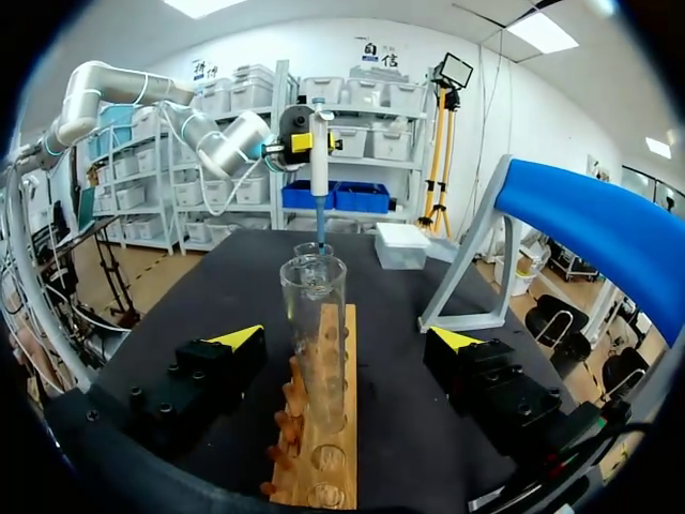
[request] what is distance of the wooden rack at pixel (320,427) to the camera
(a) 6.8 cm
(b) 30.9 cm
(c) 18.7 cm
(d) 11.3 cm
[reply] d
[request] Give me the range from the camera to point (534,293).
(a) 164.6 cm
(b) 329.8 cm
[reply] a
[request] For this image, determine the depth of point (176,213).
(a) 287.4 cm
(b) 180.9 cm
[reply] b
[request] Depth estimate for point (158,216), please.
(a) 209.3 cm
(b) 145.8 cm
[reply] a
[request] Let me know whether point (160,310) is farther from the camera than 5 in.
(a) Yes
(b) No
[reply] a
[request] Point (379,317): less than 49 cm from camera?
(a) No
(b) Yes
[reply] b
